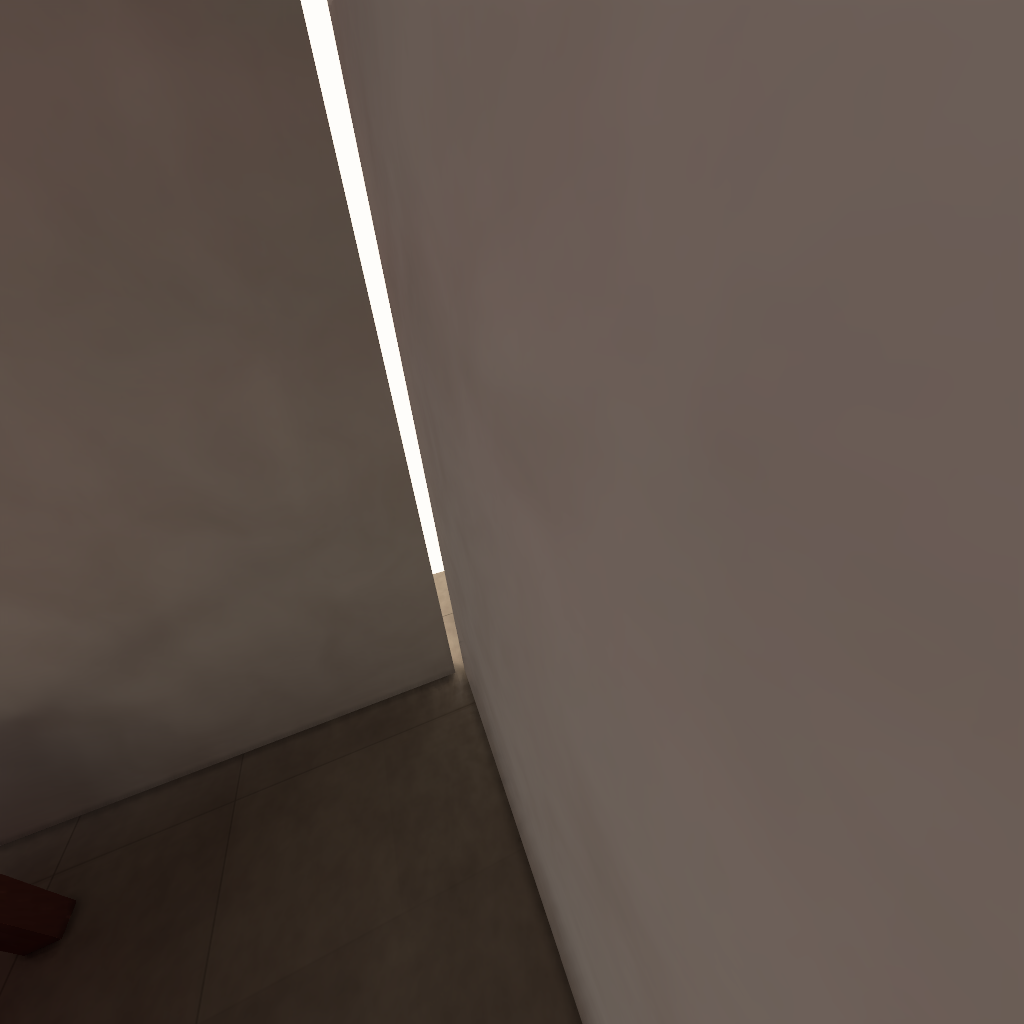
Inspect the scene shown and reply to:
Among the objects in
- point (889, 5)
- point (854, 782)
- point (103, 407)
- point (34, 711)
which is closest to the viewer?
point (889, 5)

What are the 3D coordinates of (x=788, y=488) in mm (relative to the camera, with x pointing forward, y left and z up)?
(131, -95, 8)

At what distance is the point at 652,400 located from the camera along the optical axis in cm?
18.3

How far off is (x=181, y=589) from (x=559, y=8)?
5.320 feet

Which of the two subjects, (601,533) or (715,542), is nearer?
(715,542)

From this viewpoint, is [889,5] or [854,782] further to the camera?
[854,782]

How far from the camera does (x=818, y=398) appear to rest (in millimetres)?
115

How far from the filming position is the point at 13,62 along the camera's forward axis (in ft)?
2.194

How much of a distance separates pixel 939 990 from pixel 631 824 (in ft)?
0.840

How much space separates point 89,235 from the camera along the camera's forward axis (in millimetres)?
800

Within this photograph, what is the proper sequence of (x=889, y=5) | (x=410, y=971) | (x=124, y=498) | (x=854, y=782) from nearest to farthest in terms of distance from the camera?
1. (x=889, y=5)
2. (x=854, y=782)
3. (x=124, y=498)
4. (x=410, y=971)

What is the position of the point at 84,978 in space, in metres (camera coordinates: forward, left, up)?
(1.206, 1.355, -1.479)

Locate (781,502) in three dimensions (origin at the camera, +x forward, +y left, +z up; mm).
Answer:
(135, -95, 3)

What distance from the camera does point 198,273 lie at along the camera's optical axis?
0.890m

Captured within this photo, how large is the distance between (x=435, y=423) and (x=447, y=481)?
0.134m

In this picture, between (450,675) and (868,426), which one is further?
(450,675)

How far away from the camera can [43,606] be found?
112.5cm

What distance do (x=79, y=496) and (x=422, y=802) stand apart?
5.097 ft

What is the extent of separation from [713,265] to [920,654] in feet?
0.455

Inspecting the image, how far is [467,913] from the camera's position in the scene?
50.47 inches

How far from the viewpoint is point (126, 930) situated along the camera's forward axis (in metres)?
1.290

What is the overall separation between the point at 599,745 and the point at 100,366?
52.22 inches

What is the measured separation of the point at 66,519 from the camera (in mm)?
1037
